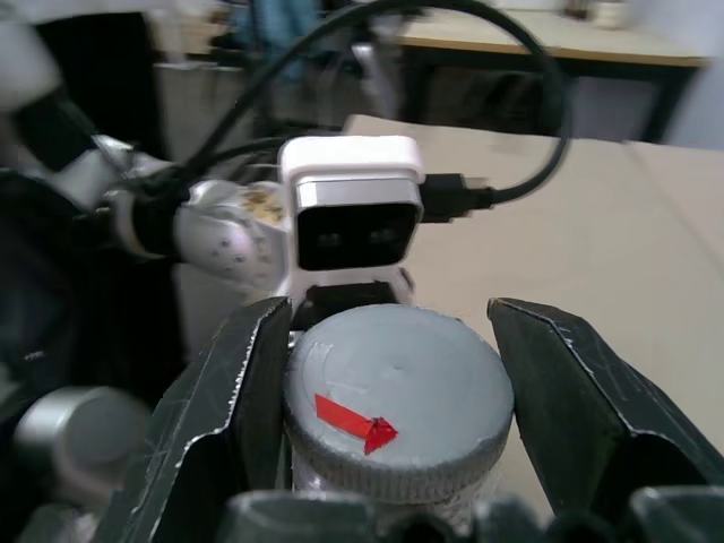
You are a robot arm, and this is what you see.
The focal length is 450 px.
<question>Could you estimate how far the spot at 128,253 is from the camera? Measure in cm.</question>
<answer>30.8 centimeters.</answer>
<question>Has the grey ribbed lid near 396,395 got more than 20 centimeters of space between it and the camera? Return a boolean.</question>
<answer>False</answer>
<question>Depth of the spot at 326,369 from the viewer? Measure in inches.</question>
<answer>3.5 inches.</answer>
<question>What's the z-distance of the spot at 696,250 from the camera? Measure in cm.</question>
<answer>40.1 centimeters.</answer>
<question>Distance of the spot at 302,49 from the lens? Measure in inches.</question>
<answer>6.5 inches.</answer>
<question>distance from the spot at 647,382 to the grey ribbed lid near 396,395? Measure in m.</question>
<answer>0.041 meters.</answer>
